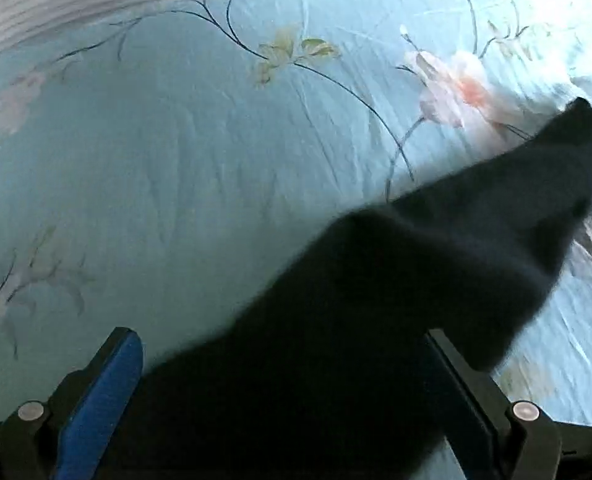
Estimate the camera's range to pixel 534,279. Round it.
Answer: 8 inches
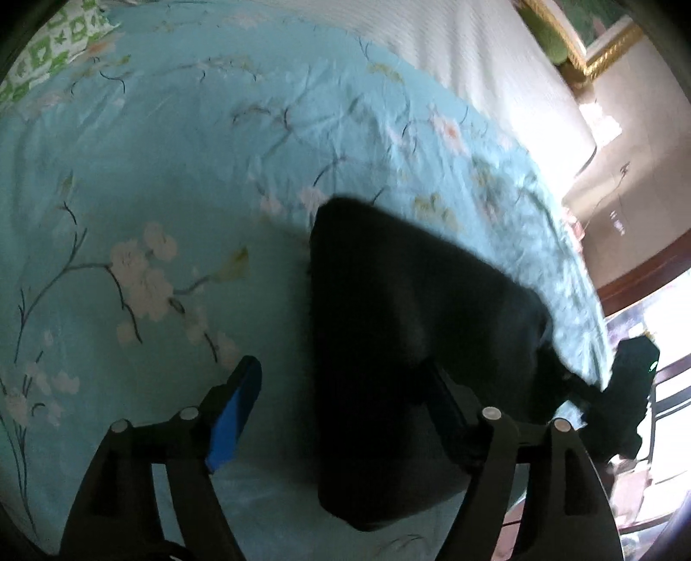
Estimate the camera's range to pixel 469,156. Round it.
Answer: 15 inches
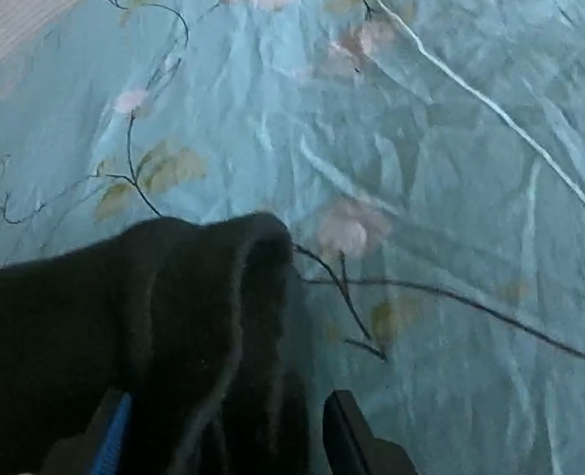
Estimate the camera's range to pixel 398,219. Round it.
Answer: 7 inches
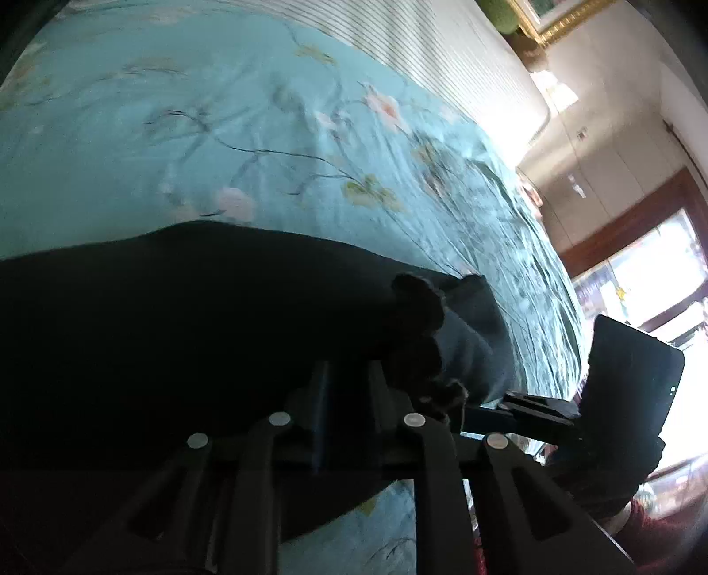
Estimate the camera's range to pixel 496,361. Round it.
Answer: 7 inches
